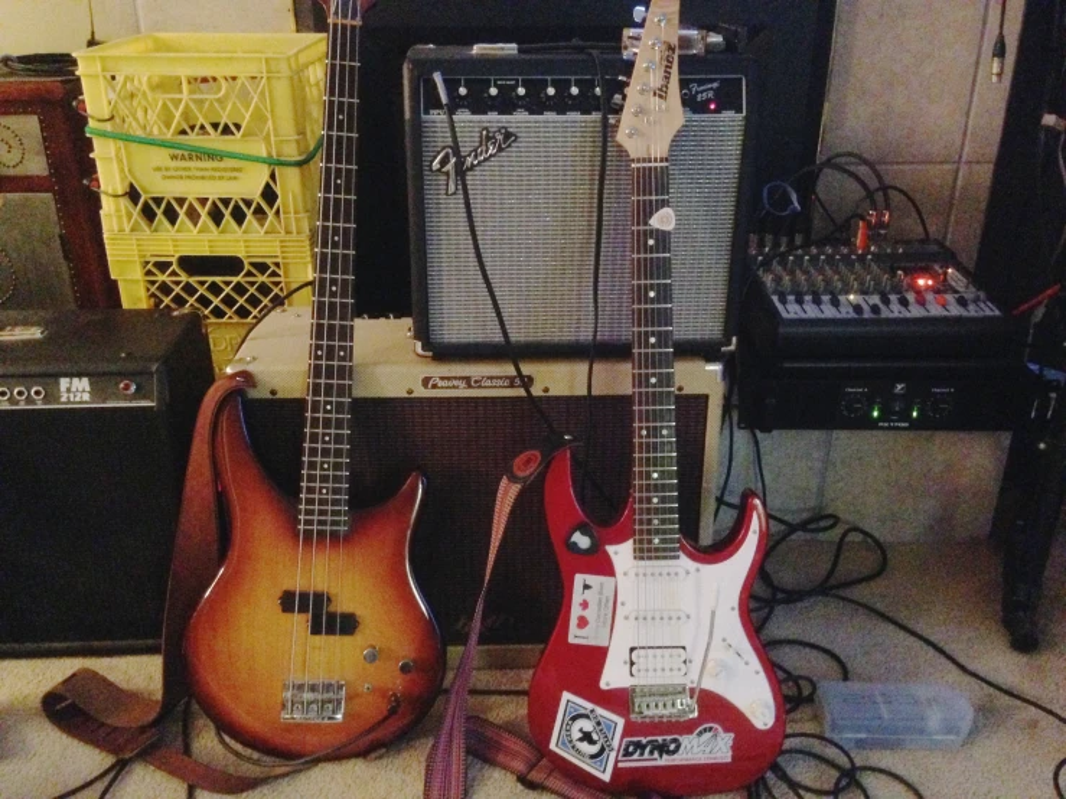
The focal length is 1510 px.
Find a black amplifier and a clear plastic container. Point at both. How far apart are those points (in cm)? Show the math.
Black amplifier: at (560, 199), depth ~ 173.6 cm
Clear plastic container: at (895, 714), depth ~ 185.0 cm
Offset across the image ~ 73.9 cm
Depth offset = 185.0 - 173.6 = 11.4 cm
Distance = sqrt(offset across the image**2 + depth offset**2) = sqrt(73.9**2 + 11.4**2) = 74.8 cm
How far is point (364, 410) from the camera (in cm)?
181.6
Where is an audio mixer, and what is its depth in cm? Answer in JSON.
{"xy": [873, 342], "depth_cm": 194.3}
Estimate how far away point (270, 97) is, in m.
1.922
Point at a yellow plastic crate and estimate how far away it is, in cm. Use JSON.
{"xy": [208, 117], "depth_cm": 199.8}
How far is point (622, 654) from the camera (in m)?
1.752
